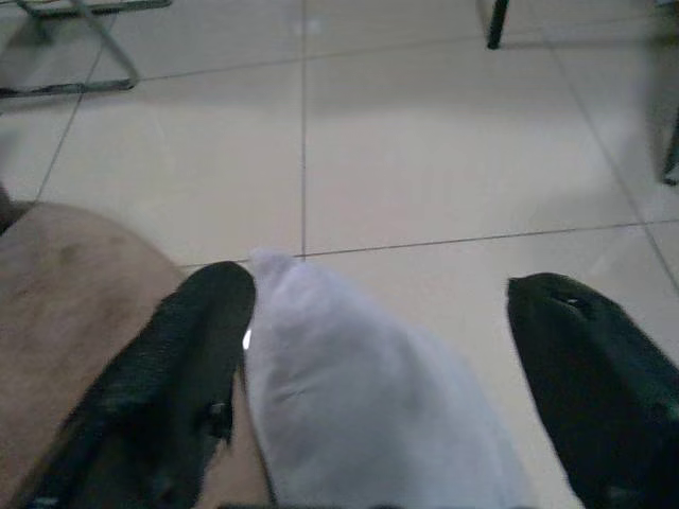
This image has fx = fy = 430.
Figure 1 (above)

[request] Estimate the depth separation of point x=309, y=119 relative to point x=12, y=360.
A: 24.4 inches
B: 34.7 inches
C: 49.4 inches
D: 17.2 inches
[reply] A
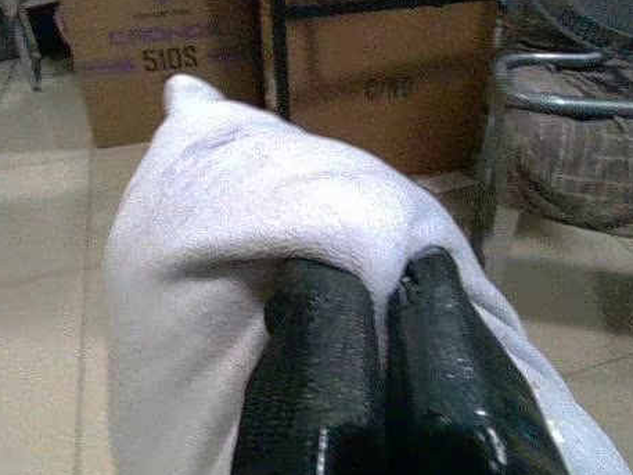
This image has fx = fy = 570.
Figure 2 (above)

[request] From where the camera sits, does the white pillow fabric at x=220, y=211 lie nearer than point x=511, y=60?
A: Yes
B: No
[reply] A
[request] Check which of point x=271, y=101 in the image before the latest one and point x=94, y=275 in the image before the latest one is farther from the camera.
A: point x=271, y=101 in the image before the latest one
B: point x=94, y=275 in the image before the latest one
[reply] A
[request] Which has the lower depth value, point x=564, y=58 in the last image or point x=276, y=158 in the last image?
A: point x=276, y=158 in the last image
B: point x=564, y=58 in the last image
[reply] A
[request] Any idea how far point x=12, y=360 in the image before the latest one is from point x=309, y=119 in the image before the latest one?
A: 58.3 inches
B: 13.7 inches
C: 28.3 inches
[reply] C
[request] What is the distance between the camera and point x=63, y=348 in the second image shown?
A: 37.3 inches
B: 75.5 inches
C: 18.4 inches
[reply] A
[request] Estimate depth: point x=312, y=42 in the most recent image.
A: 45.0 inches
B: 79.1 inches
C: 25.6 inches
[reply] A
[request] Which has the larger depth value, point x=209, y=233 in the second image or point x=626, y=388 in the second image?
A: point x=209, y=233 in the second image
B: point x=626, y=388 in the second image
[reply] B
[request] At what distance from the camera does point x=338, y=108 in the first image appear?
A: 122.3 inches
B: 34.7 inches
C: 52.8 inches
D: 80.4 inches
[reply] B
